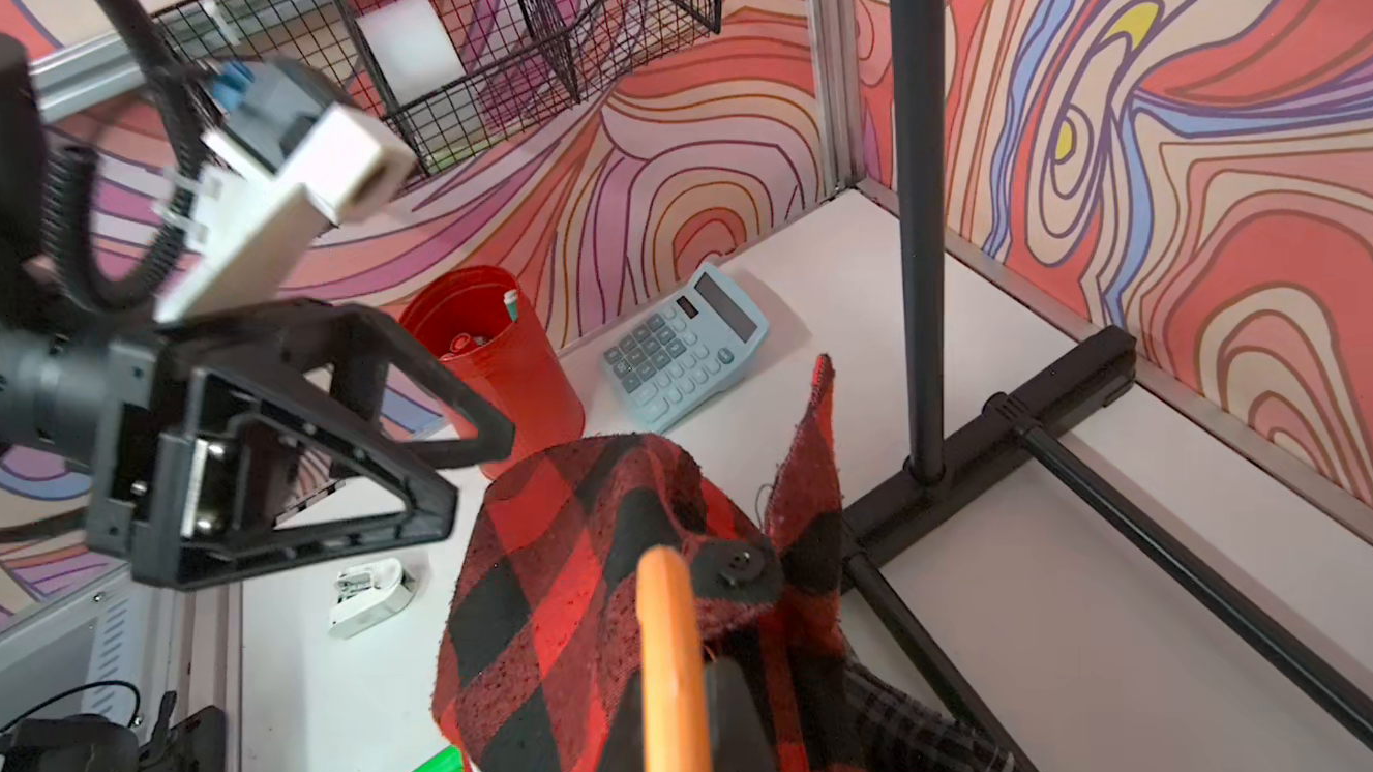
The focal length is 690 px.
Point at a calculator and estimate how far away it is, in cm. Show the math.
Location: (681, 355)
Edges: (626, 402), (748, 297)
Size in the image = sqrt((748 - 626)^2 + (402 - 297)^2) = 161 px
True size: about 14.6 cm
Depth = focal length * true size / size in the image = 690 * 14.6 / 161 = 62.6 cm
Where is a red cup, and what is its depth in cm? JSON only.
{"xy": [515, 373], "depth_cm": 54.7}
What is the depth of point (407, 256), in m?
0.660
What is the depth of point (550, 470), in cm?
27.8
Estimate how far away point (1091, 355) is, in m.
0.531
